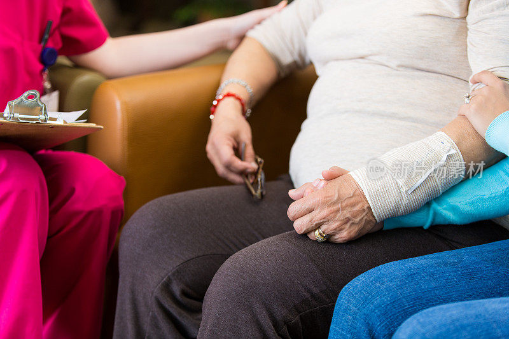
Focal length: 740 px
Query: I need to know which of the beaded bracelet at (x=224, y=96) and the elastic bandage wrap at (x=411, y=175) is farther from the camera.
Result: the beaded bracelet
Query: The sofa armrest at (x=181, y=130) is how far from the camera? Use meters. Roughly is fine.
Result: 1.3 m
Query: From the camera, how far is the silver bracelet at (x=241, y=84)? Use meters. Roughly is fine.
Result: 1.3 m
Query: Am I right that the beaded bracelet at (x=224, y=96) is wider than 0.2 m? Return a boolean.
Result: false
